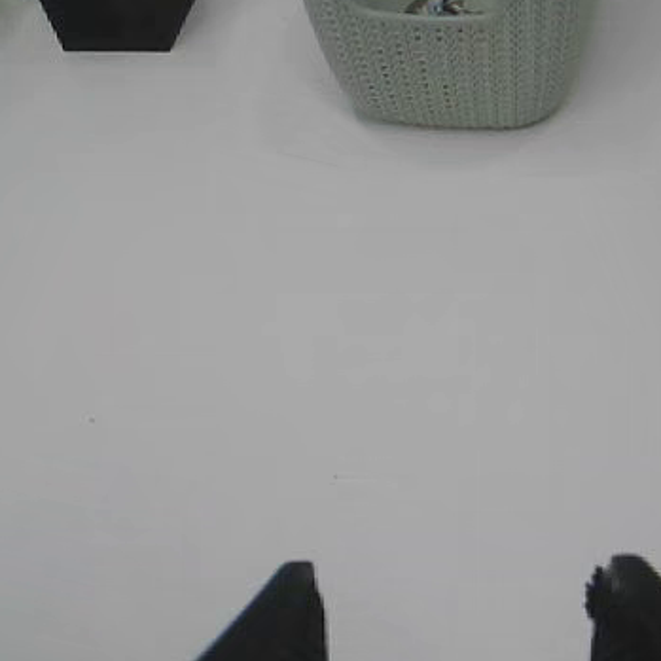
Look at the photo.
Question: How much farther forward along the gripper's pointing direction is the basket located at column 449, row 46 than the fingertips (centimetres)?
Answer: 38.5 centimeters

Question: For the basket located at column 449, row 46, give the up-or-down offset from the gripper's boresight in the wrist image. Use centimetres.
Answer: up: 3.7 centimeters

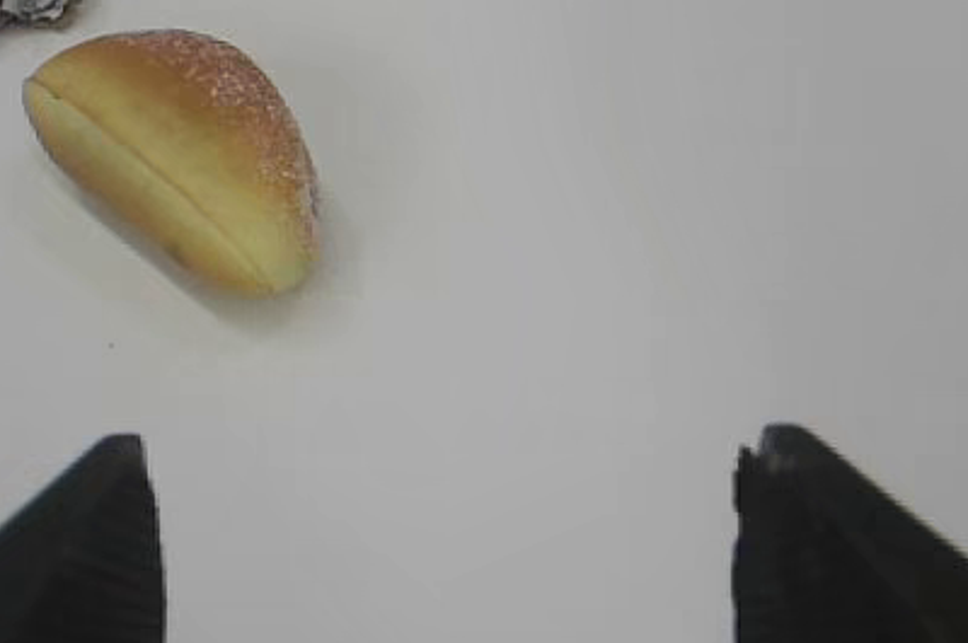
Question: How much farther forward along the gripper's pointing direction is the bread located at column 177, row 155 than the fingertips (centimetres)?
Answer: 23.9 centimeters

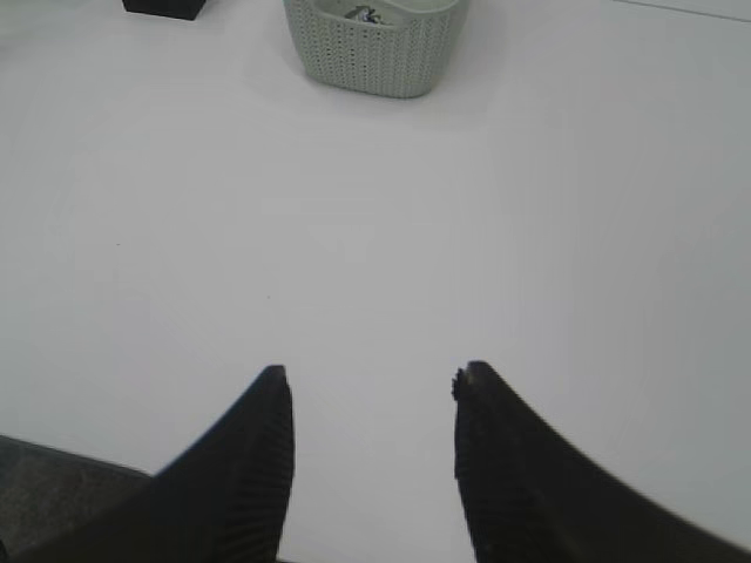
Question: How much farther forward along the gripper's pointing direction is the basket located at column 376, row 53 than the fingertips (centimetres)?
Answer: 39.1 centimeters

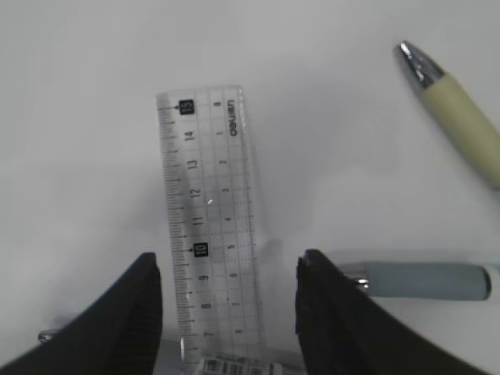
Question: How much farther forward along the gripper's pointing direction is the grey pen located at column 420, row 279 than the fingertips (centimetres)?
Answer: 1.2 centimeters

